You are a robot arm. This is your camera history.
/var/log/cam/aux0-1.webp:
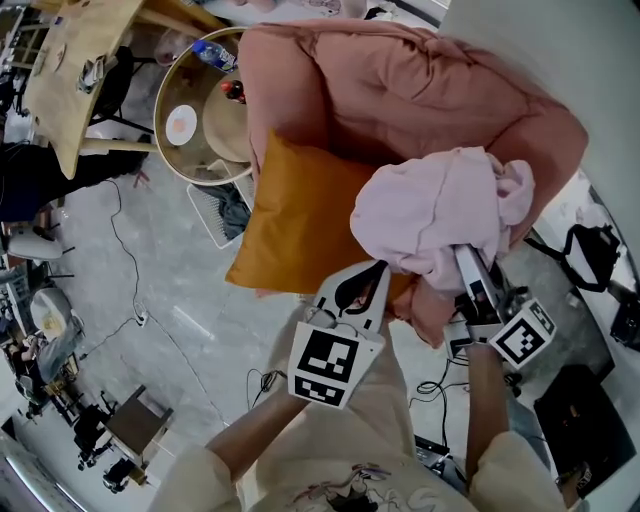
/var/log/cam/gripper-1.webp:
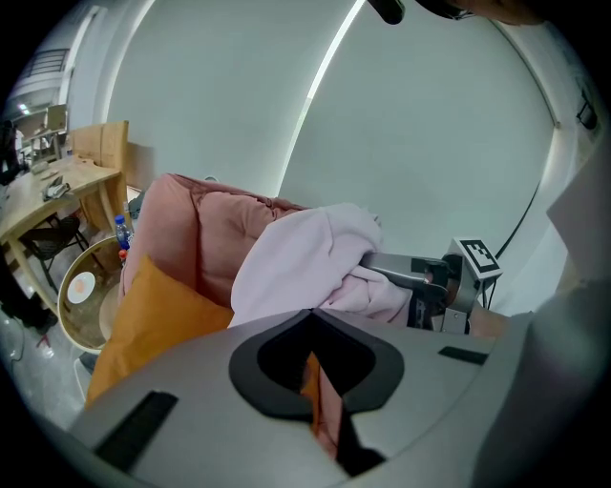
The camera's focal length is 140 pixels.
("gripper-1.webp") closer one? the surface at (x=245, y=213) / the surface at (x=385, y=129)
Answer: surface at (x=245, y=213)
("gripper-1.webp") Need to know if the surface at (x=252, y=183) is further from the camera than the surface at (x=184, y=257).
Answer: Yes.
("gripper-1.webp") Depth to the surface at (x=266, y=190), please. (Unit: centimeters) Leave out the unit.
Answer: 61.9
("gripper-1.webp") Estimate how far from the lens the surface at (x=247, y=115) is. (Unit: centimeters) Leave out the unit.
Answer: 45.6
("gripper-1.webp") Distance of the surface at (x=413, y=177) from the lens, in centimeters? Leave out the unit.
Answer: 50.2
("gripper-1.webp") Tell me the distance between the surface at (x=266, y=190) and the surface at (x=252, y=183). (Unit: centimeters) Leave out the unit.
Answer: 7.6
